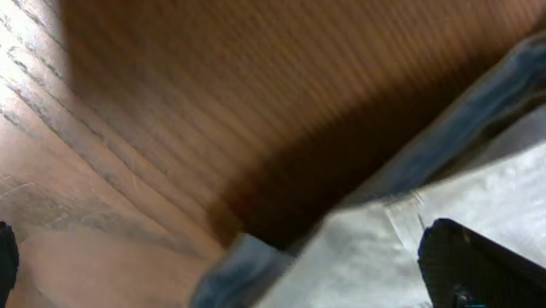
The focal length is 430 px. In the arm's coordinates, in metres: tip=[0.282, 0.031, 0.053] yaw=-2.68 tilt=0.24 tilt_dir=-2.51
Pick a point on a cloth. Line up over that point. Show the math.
Cloth: at (526, 155)
Spot straight below the gripper: (173, 110)
Error right in the picture ≈ 0.155 m
Error up in the picture ≈ -0.034 m
Picture right, in the arm's axes = (cos(yaw), sin(yaw)) = (cos(-2.68), sin(-2.68)) = (-0.895, -0.445)
Picture up, in the arm's axes = (-sin(yaw), cos(yaw)) = (0.445, -0.895)
Move = error right * picture right + error up * picture up = 0.155 * (-0.895, -0.445) + (-0.034) * (0.445, -0.895) = (-0.154, -0.039) m
Target = tip + move = (0.282, 0.031) + (-0.154, -0.039) = (0.128, -0.008) m
Distance to move = sqrt((-0.154)^2 + (-0.039)^2) = 0.159 m
Lined up before moving (within 0.02 m)? 0.159 >= 0.02, so no
